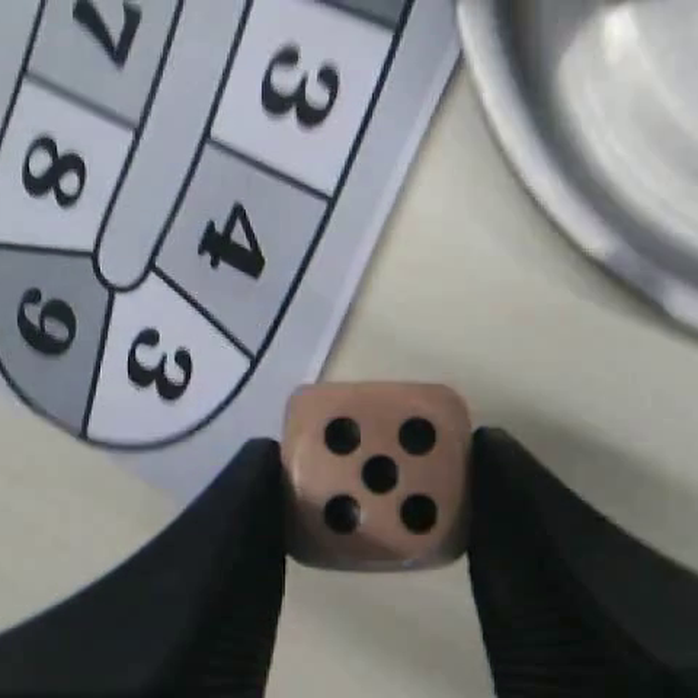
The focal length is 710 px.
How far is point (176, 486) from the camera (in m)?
0.222
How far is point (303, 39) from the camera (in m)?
0.201
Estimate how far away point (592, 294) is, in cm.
18.5
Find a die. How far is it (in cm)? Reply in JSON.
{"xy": [372, 451], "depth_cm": 10.9}
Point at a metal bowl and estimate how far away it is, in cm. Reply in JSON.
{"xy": [655, 119], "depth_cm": 17.7}
